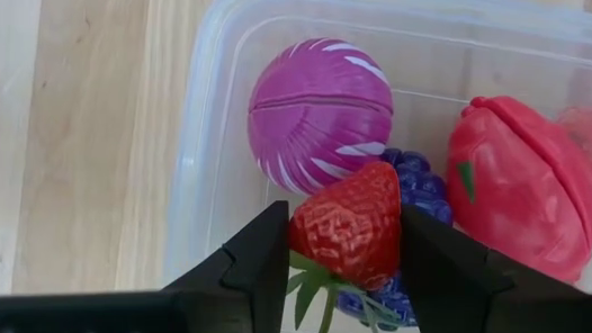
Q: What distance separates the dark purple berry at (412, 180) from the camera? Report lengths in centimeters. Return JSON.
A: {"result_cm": 12.5}
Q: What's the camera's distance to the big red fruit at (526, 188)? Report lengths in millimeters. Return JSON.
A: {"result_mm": 112}
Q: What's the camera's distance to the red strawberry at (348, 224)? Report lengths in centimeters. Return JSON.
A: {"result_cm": 8.9}
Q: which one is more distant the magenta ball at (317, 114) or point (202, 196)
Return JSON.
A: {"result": "point (202, 196)"}
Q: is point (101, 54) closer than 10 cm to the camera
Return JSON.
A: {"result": false}
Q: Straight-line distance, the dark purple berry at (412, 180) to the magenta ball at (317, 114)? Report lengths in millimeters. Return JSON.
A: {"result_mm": 42}
